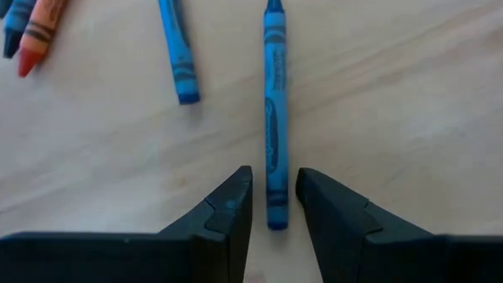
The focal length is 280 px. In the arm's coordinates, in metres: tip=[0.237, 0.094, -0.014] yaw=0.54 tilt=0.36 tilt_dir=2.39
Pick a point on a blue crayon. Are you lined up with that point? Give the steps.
Blue crayon: at (275, 104)
Spot straight below the gripper: (282, 180)
Error right in the picture: about -0.002 m
Error up in the picture: about 0.029 m
Picture right, in the arm's axes = (cos(yaw), sin(yaw)) = (cos(0.54), sin(0.54)) = (0.858, 0.514)
Picture up, in the arm's axes = (-sin(yaw), cos(yaw)) = (-0.514, 0.858)
Move = error right * picture right + error up * picture up = -0.002 * (0.858, 0.514) + 0.029 * (-0.514, 0.858) = (-0.017, 0.024) m
Goal = tip + move = (0.237, 0.094) + (-0.017, 0.024) = (0.220, 0.118) m
Length of the move = sqrt((-0.017)^2 + 0.024^2) = 0.029 m
Lined up (within 0.02 m)? 0.029 >= 0.02, so no
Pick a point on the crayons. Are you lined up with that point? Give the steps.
Crayons: at (36, 15)
Spot straight below the gripper: (282, 180)
Error right in the picture: about -0.101 m
Error up in the picture: about 0.067 m
Picture right, in the arm's axes = (cos(yaw), sin(yaw)) = (cos(0.54), sin(0.54)) = (0.858, 0.514)
Picture up, in the arm's axes = (-sin(yaw), cos(yaw)) = (-0.514, 0.858)
Move = error right * picture right + error up * picture up = -0.101 * (0.858, 0.514) + 0.067 * (-0.514, 0.858) = (-0.121, 0.006) m
Goal = tip + move = (0.237, 0.094) + (-0.121, 0.006) = (0.116, 0.100) m
Length of the move = sqrt((-0.121)^2 + 0.006^2) = 0.121 m
Lined up (within 0.02 m)? 0.121 >= 0.02, so no
